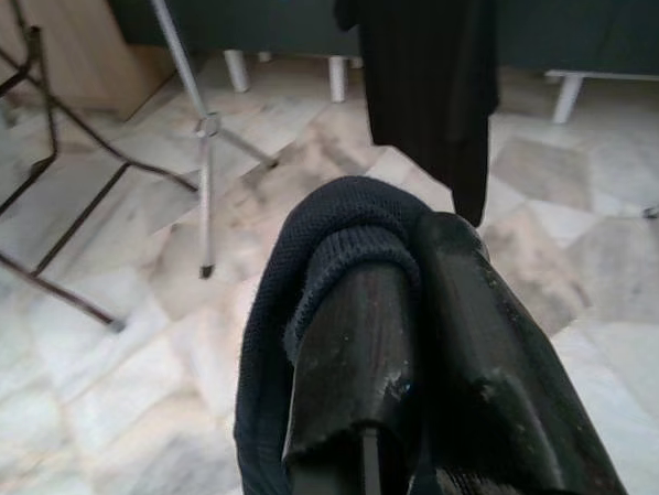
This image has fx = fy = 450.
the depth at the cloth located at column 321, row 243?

7.9 cm

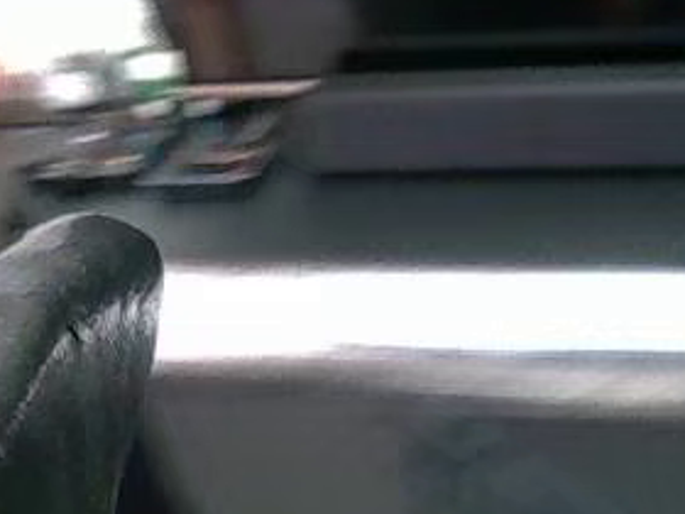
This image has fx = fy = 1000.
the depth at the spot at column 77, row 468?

7.7 cm

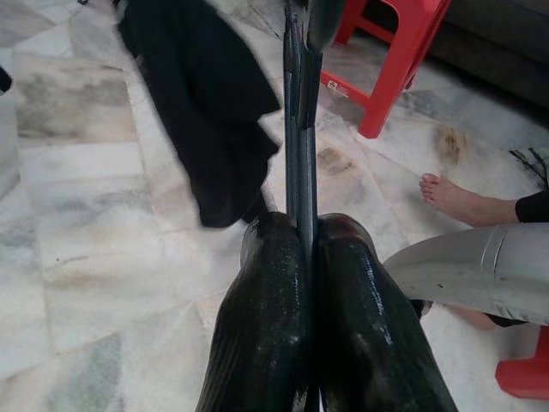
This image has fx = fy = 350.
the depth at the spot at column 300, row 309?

6.4 cm

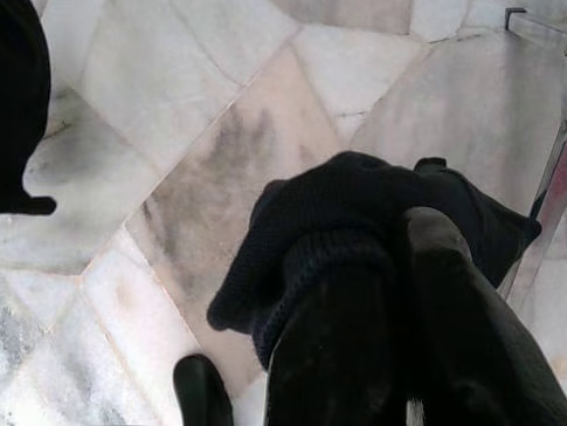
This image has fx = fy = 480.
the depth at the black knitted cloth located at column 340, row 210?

8.4 cm

